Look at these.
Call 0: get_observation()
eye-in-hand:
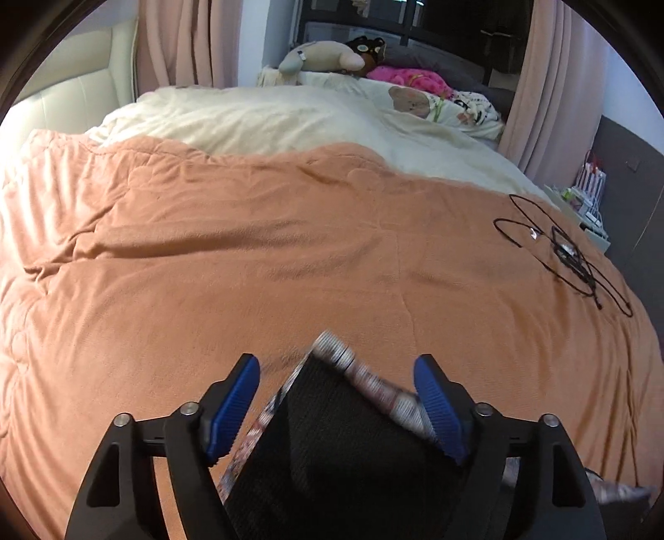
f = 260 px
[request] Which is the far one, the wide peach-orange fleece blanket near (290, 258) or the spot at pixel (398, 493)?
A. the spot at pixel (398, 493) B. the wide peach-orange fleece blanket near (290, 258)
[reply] B
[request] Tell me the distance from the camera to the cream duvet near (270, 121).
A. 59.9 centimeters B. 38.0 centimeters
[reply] B
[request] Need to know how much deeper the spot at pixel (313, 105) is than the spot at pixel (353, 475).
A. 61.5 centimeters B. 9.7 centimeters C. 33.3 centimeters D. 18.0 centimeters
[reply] C
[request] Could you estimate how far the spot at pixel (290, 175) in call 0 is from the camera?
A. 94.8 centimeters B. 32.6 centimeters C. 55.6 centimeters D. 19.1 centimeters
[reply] B
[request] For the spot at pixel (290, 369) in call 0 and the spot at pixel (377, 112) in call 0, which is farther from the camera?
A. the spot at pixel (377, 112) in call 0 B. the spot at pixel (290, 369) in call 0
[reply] A
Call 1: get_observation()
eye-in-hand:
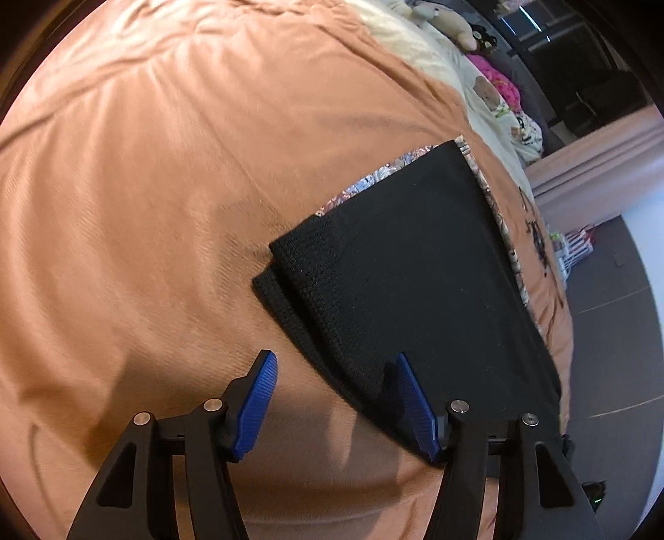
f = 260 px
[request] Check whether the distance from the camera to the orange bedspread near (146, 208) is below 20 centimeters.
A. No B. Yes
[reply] B
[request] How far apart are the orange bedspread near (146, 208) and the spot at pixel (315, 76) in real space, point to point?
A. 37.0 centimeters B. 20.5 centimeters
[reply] B
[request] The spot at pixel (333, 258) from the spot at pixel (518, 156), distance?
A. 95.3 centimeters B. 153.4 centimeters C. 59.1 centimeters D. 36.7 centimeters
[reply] B
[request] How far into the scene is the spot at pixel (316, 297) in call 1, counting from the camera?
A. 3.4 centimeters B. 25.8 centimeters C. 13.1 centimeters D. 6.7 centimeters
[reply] C
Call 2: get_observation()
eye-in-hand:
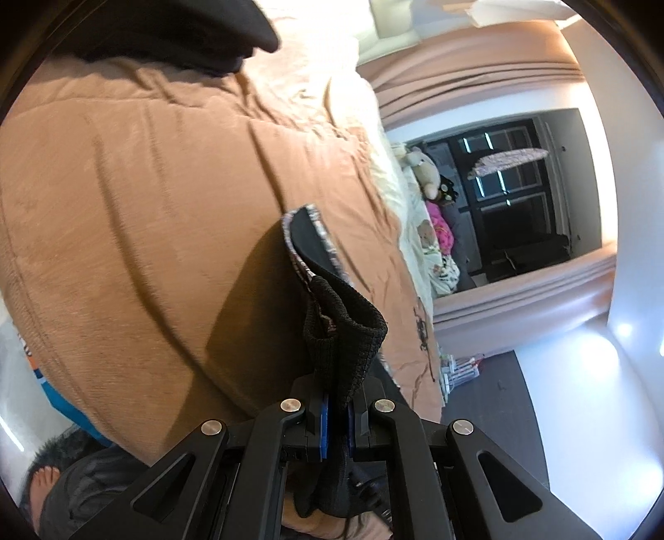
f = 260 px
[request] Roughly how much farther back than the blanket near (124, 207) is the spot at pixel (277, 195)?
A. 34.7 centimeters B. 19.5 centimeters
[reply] B
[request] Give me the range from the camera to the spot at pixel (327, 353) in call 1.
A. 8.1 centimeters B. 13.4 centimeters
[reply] B
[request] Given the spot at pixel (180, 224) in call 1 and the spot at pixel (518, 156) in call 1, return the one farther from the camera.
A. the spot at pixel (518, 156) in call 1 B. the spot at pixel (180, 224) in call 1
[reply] A
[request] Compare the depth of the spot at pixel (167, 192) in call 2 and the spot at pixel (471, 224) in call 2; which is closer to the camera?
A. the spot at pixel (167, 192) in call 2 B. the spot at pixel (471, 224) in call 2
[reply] A
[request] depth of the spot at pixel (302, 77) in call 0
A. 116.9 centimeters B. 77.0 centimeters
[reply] B
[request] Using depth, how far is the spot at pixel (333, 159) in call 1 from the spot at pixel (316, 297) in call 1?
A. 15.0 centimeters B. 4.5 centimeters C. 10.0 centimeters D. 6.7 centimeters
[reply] C
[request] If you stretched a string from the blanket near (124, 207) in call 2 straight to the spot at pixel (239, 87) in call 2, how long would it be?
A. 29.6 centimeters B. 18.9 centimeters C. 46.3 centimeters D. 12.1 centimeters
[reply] A
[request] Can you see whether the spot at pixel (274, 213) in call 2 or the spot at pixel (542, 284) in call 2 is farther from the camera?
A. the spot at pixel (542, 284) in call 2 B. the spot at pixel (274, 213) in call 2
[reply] A
